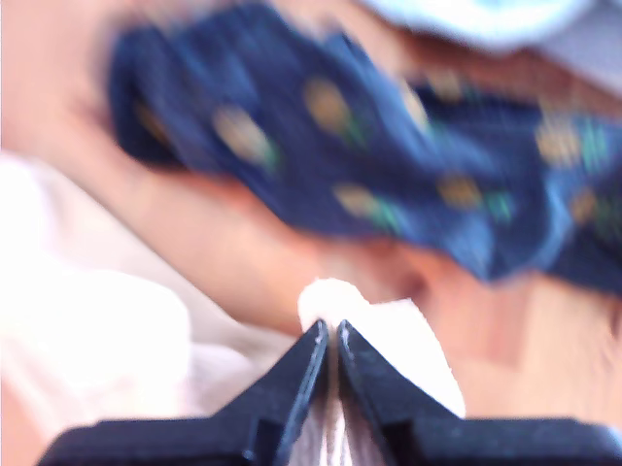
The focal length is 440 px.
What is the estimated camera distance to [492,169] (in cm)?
16.3

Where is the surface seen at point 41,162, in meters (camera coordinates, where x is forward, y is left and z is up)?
(0.185, 0.116, 0.032)

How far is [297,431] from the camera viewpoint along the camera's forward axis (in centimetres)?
8.3

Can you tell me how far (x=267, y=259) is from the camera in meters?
0.191

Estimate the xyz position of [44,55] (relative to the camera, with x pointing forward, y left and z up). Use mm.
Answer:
(189, 118, 79)

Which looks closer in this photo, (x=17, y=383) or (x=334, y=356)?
(x=334, y=356)

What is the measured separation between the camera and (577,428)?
0.181ft

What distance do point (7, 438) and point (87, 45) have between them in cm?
16.6

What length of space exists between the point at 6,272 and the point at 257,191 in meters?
0.098

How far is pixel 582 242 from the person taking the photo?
0.618 ft

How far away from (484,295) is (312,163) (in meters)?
0.100

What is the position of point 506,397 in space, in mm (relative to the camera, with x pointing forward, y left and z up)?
(196, -84, -71)

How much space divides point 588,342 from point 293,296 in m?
0.137

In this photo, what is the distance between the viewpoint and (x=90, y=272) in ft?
0.563

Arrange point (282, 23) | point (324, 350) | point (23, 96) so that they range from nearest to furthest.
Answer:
point (324, 350), point (282, 23), point (23, 96)

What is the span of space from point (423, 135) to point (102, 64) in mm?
140

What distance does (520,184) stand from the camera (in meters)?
0.161

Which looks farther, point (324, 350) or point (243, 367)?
point (243, 367)

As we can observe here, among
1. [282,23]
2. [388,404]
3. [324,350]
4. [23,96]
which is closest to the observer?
[388,404]

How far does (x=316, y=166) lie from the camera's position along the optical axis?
0.548ft

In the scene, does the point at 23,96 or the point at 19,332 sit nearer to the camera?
the point at 19,332

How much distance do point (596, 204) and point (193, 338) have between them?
17.4 centimetres

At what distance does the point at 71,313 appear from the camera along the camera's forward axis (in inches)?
6.45
